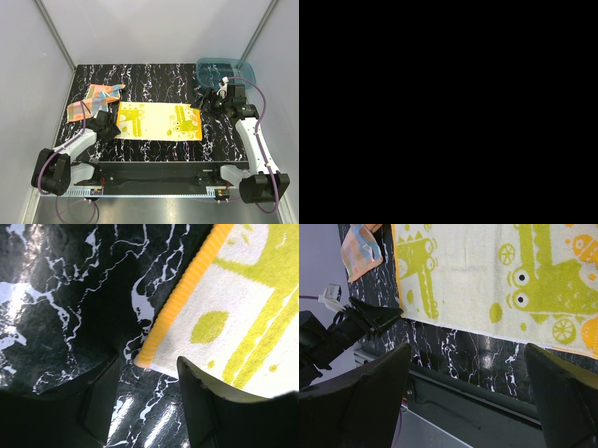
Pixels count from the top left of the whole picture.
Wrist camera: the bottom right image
The camera is separated from the whole yellow towel near (x=511, y=278) by 352 millimeters.
The side of the gripper that the whole yellow towel near (x=511, y=278) is on is the right.
